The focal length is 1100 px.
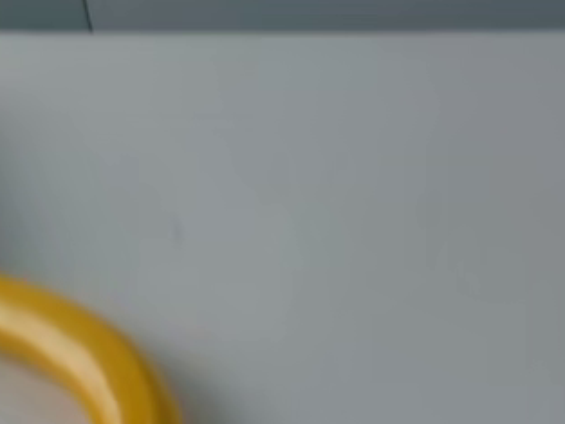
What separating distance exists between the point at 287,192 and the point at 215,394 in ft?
0.423

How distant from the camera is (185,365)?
0.481m

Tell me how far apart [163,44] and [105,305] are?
206 mm

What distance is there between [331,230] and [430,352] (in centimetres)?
8.7

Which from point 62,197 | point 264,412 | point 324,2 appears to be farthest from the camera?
point 324,2

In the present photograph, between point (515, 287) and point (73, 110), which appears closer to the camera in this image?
point (515, 287)

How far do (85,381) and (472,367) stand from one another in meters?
0.165

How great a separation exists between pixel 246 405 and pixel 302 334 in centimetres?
4.5

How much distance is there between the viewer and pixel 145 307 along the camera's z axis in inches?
19.91

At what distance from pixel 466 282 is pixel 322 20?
0.299 m

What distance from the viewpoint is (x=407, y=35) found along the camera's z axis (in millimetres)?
647

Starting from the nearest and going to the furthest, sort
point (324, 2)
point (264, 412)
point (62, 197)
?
point (264, 412)
point (62, 197)
point (324, 2)

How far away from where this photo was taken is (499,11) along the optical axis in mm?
734

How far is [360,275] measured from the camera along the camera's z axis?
0.514 m

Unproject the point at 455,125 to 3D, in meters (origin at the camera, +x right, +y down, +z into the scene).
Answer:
(0.092, -0.046, 0.587)

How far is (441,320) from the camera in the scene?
49.3cm

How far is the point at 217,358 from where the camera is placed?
19.02 inches

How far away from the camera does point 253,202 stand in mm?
552

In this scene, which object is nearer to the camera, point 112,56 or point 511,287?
point 511,287

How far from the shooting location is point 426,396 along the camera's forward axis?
463 mm

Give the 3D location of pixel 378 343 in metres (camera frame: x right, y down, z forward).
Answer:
(0.042, 0.058, 0.485)

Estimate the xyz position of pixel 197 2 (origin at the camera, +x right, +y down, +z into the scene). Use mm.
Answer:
(-58, -142, 752)

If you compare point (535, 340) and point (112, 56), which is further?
point (112, 56)
